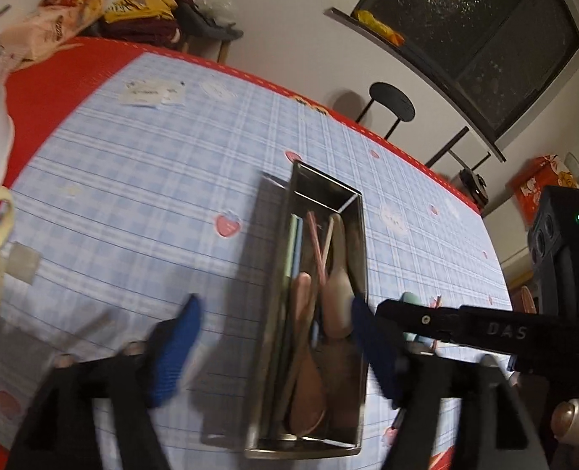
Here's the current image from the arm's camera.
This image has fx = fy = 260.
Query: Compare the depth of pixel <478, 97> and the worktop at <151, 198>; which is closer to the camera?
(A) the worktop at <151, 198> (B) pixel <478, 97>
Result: (A)
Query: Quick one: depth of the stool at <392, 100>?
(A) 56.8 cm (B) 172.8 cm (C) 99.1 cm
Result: (C)
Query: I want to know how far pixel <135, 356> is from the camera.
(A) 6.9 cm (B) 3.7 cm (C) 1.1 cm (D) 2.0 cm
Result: (A)
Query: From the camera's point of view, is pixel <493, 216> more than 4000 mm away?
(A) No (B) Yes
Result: (A)
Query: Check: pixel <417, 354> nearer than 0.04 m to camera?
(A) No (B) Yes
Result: (A)
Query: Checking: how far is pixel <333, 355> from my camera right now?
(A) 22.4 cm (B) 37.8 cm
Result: (A)
